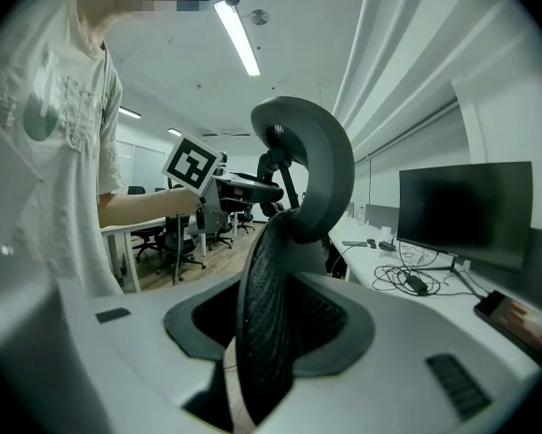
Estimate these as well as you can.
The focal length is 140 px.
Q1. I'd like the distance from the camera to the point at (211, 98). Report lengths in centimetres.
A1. 258.3cm.

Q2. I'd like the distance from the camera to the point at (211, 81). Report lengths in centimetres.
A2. 199.5cm.

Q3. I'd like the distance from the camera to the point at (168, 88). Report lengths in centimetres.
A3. 199.8cm.

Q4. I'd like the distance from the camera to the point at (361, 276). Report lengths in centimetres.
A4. 49.6cm.

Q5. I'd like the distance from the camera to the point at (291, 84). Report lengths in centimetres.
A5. 200.2cm.

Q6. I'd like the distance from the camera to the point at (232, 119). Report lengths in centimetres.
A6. 361.7cm.

